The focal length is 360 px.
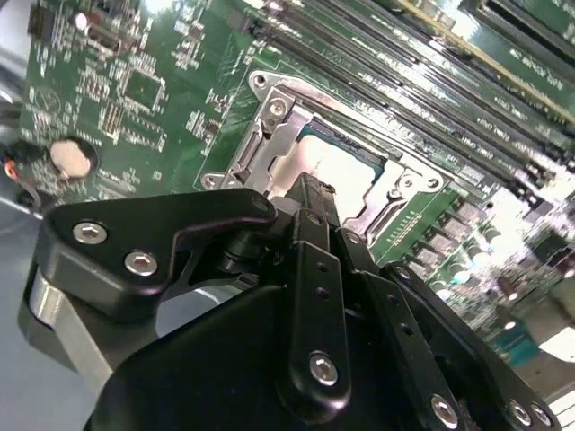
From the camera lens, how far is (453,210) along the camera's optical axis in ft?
0.577

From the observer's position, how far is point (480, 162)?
0.163m

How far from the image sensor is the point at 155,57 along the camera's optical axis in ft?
0.509

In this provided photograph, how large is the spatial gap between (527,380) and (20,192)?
0.303 metres

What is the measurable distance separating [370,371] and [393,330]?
0.42 inches

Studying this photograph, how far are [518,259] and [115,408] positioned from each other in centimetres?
20.6

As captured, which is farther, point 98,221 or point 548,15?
point 548,15

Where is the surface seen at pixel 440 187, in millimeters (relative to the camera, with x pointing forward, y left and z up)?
(173, -75, 13)

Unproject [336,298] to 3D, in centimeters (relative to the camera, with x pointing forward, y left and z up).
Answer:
(8.3, -1.2, -2.0)

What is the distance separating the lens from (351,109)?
0.157 m

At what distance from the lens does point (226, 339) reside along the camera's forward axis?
68 millimetres

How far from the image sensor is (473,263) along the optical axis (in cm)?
19.2

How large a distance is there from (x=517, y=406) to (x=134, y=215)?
0.097 m

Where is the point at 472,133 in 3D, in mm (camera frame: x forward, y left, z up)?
(157, -83, 36)

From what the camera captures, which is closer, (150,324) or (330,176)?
(150,324)

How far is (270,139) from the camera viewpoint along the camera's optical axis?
16.2 centimetres

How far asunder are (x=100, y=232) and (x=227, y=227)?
3.4 centimetres

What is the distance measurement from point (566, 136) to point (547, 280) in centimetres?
8.6

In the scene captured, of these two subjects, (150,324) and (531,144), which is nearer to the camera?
(150,324)

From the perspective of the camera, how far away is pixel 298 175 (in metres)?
0.166

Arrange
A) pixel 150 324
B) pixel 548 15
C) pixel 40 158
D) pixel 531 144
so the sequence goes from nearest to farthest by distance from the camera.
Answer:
pixel 150 324
pixel 548 15
pixel 531 144
pixel 40 158

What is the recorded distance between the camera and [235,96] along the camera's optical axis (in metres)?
0.161

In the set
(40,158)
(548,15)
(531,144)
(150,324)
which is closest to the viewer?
(150,324)
